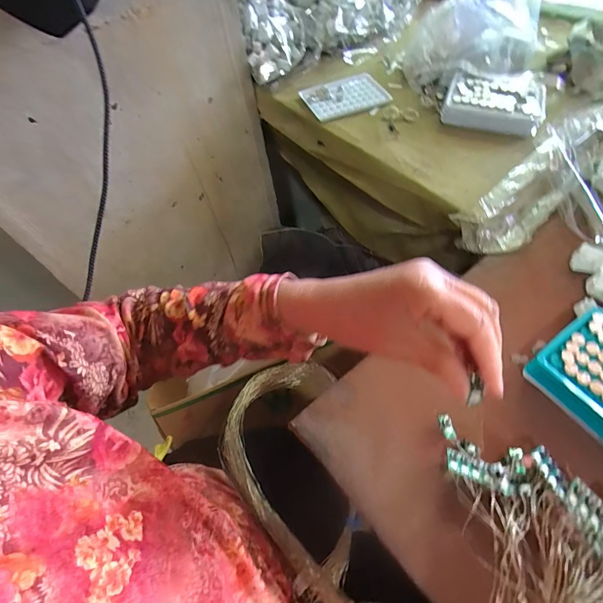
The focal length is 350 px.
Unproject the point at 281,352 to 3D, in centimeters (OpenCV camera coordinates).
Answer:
(-1.7, 4.3, 29.7)

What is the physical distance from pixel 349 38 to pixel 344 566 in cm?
87.3

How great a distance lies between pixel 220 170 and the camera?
0.678 m

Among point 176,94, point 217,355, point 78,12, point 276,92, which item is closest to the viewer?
point 217,355

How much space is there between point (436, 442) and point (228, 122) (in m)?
0.620

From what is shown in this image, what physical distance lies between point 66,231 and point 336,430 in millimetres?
499

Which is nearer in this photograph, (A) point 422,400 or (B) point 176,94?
(A) point 422,400

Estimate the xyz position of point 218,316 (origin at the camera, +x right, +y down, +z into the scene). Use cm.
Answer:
(-6.6, 1.2, 27.9)

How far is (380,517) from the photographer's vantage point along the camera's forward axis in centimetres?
28.9

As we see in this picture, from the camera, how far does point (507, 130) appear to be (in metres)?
0.514

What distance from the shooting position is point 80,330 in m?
0.264

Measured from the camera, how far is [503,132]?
0.518 m

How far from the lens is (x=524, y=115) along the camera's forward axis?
0.500 meters

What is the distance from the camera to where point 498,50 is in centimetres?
55.1

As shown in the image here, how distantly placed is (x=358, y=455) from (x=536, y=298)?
0.282 meters

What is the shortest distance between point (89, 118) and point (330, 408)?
0.462m

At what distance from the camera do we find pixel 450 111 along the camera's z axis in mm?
528

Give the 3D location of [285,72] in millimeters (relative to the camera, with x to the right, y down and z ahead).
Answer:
(-30, -417, 638)

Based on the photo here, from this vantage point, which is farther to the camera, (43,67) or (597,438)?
(43,67)

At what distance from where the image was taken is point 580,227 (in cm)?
42.0

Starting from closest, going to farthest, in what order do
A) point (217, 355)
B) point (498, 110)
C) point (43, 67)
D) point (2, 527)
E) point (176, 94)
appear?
point (2, 527), point (217, 355), point (43, 67), point (498, 110), point (176, 94)

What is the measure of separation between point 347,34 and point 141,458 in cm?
79.2

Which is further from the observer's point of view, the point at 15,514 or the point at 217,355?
the point at 217,355
